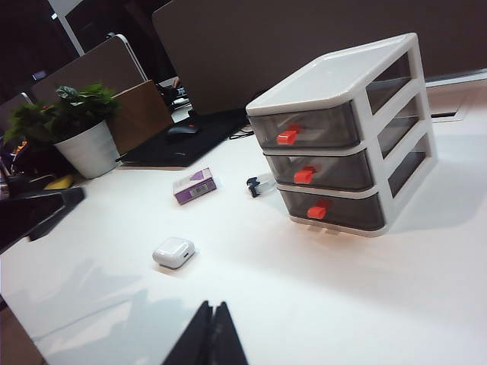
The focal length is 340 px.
how long is the purple-and-white box actually, not in the image
[1] 7 cm
[2] 4 cm
Answer: 1
Compute the depth of the purple-and-white box in camera coordinates.
[1] 30 cm
[2] 62 cm
Answer: 2
